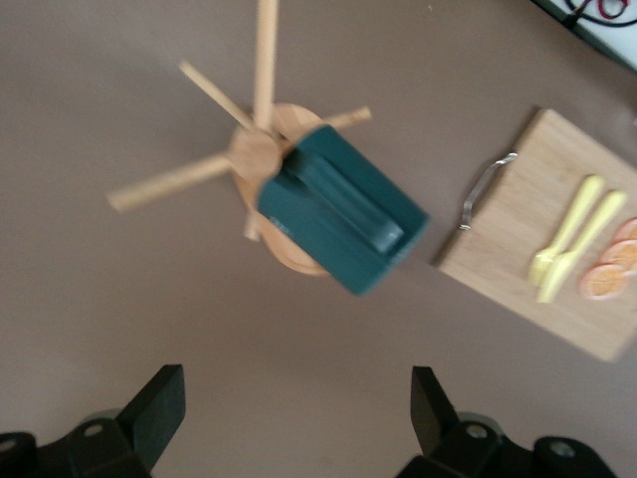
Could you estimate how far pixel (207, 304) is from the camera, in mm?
Roughly 518mm.

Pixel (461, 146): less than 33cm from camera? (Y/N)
N

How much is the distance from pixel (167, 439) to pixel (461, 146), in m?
That's roughly 0.464m.

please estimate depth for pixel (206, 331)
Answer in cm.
It's 53.0cm away.

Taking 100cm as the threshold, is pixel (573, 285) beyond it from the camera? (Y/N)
N

